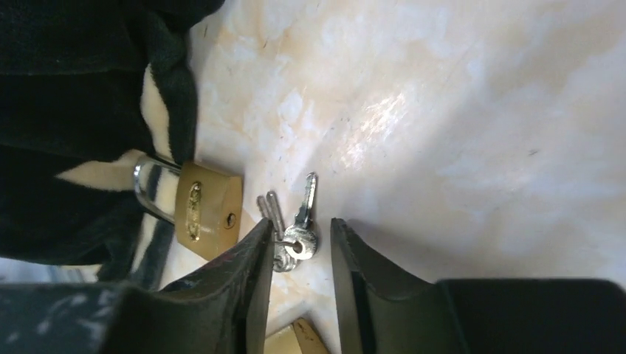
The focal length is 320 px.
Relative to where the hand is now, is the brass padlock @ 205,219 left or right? Left
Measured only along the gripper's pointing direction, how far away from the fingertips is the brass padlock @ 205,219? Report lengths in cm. About 2.2 cm
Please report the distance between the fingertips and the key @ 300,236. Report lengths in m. About 0.012 m
